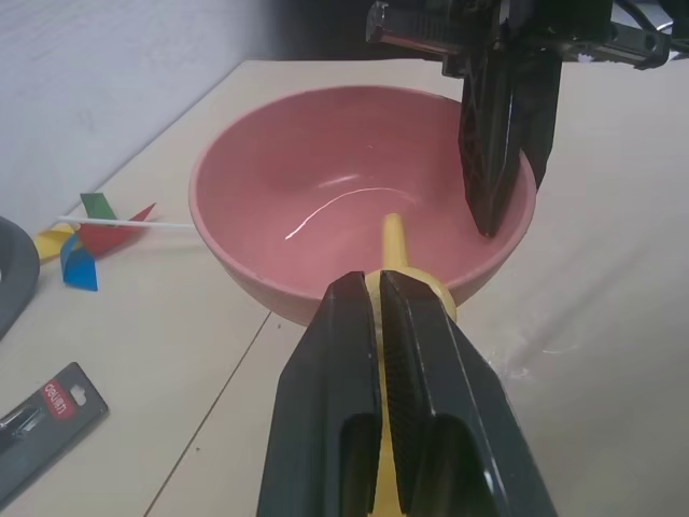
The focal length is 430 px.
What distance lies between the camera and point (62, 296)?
16.12 inches

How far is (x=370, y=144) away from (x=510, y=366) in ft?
0.60

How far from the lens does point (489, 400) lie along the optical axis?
6.1 centimetres

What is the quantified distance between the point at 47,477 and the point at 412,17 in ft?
1.15

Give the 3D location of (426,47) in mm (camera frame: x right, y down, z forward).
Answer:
(36, -91, 181)

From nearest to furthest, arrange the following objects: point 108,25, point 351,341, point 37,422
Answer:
point 351,341
point 37,422
point 108,25

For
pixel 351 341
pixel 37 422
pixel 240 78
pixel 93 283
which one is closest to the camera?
pixel 351 341

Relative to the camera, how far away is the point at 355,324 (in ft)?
0.23

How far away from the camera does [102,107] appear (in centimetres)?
57.2

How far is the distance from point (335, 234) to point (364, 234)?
0.55 inches

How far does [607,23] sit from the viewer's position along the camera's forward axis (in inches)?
5.71

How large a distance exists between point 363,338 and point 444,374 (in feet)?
0.04

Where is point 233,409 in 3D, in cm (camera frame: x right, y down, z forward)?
(-7.7, 10.4, 29.3)

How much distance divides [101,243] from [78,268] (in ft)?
0.12

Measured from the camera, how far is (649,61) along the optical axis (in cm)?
16.1

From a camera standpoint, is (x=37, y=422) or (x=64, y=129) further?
(x=64, y=129)

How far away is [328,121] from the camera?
203 millimetres

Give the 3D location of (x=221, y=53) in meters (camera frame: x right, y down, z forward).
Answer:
(-0.227, -0.382, 0.780)

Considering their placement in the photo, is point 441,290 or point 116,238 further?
point 116,238

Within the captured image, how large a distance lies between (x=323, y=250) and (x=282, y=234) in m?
0.02

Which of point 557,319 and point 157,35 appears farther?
point 157,35

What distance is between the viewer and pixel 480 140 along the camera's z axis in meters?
0.16

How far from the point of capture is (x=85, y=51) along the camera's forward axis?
54.6 centimetres
